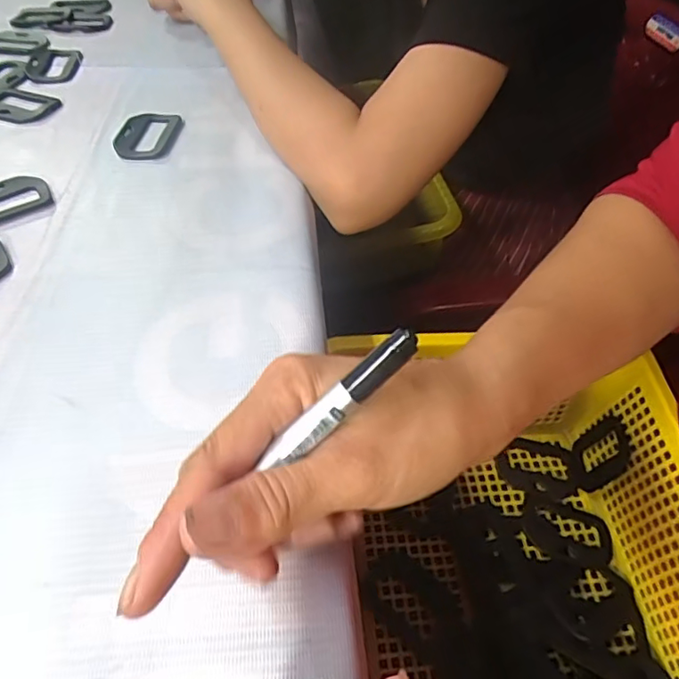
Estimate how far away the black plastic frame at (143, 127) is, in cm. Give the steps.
Edge pixels: (115, 137), (177, 137)
Real size ≈ 4.9 cm
Size in pixels = 177 - 115 = 62 px
Focal length ≈ 540 px
Depth = focal length * real size / size in pixels = 540 * 4.9 / 62 = 42.7 cm
